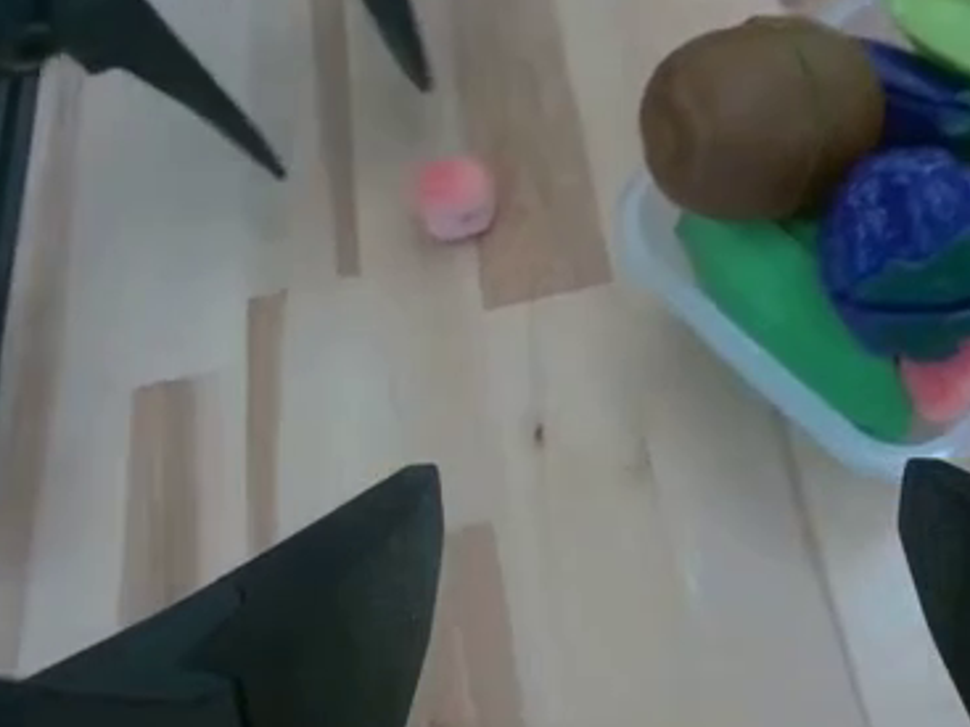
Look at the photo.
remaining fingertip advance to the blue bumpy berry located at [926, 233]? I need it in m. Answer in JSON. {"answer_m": 0.091}
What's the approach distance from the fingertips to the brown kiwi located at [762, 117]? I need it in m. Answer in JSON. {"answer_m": 0.127}
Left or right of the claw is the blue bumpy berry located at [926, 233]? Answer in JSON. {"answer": "right"}
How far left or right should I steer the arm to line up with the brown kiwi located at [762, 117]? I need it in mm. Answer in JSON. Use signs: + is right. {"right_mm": 32}
